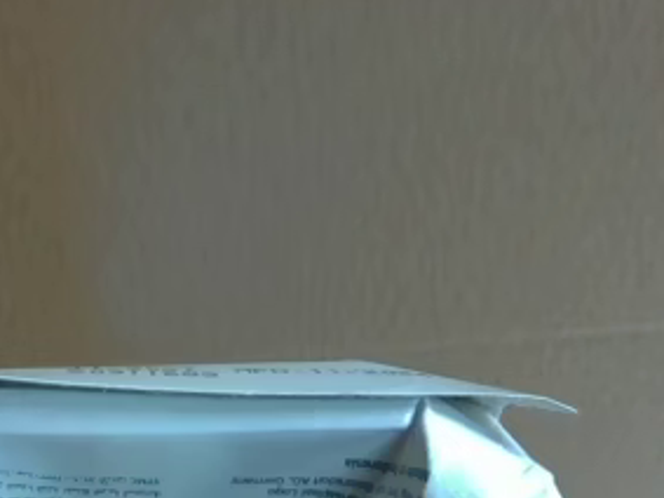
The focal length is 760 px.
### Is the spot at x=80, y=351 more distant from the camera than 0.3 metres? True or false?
False.

